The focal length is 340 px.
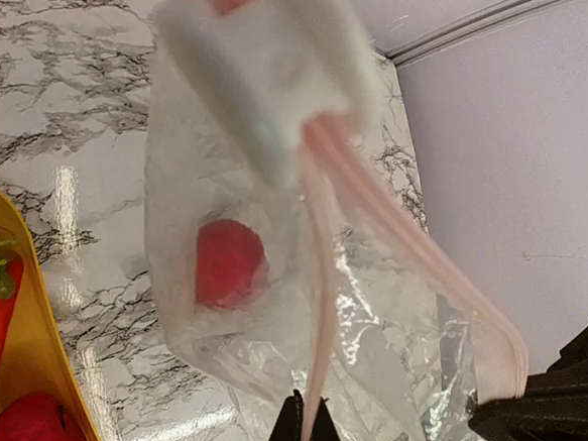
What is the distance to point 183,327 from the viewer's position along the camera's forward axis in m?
0.281

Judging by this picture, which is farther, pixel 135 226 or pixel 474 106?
pixel 474 106

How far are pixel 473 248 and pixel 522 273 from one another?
109mm

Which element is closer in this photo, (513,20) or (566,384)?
(566,384)

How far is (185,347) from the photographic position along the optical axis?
0.285m

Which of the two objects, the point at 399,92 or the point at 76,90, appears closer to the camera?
the point at 76,90

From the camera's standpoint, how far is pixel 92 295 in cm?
24.7

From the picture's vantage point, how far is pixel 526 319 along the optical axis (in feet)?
1.639

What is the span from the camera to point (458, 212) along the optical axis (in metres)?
0.602

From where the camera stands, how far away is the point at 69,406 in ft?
0.671

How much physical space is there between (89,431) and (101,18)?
382mm

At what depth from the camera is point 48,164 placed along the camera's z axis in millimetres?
237

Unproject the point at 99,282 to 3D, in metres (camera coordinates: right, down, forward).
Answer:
(-0.165, 0.051, 0.254)

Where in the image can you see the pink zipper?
(325, 318)

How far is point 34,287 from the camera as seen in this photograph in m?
0.209

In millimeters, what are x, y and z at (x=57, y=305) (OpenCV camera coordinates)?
(-193, 67, 227)

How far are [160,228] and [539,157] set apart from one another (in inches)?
23.09

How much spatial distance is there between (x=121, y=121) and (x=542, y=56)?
657 millimetres
